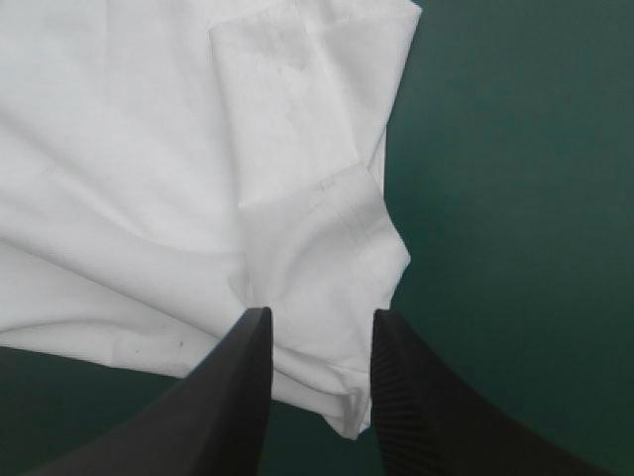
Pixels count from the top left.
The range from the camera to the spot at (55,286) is 27 centimeters.
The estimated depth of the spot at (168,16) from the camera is 25 centimeters.
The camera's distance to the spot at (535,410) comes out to 25 centimeters.
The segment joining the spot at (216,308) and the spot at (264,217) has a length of 5 centimeters.
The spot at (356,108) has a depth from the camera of 24 centimeters.
